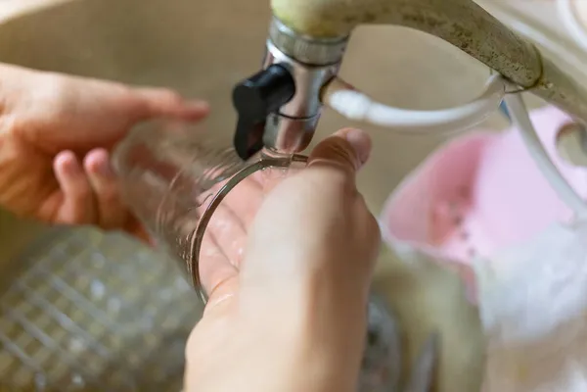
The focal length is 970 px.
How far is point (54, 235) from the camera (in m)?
0.882
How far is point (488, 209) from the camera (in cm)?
84.2
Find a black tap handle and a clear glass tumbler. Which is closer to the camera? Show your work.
Black tap handle: at (259, 106), depth ≈ 43.7 cm
Clear glass tumbler: at (194, 190), depth ≈ 62.9 cm
Depths: 43.7 < 62.9
Answer: black tap handle
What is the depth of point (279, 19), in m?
0.434
